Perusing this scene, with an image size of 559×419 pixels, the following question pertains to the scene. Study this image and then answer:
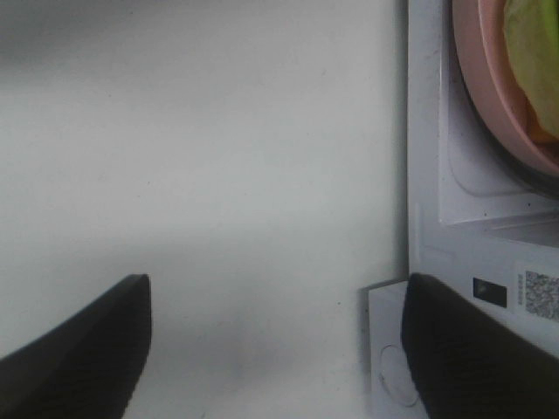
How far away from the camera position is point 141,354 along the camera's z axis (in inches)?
4.38

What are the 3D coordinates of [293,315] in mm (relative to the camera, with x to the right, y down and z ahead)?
(9, 82, 290)

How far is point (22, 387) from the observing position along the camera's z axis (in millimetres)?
67

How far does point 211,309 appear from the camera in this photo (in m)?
0.27

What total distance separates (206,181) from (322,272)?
0.10 m

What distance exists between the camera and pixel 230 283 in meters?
0.27

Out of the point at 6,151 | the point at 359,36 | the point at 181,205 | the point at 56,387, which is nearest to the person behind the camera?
the point at 56,387

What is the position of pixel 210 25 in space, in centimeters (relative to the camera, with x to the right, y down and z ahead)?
(-4.0, -9.6, 25.3)

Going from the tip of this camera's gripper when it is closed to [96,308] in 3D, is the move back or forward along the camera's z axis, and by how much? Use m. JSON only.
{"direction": "back", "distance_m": 0.025}

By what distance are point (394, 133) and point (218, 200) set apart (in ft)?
0.45

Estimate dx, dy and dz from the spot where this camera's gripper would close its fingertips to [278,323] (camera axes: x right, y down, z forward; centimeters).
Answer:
(-0.1, 5.4, 16.5)

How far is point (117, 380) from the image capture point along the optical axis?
0.316 ft

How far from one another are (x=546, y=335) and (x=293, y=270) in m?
0.15

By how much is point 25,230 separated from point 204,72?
0.417ft

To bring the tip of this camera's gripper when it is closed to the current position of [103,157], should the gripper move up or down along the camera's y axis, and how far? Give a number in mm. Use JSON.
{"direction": "up", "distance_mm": 50}

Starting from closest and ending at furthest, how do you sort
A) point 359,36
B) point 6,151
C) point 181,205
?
1. point 6,151
2. point 181,205
3. point 359,36

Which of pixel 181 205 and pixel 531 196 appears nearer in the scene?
pixel 181 205

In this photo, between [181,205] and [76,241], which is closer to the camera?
[76,241]

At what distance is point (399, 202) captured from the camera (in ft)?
1.05

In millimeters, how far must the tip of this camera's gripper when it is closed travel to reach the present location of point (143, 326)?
36

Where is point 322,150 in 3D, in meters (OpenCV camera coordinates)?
(0.029, -0.028, 0.290)

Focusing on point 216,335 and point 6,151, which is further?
point 216,335

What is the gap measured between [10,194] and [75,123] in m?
0.05

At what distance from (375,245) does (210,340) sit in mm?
130

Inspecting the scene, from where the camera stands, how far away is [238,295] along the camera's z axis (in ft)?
0.90

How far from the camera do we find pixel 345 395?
311mm

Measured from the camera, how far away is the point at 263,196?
0.28 metres
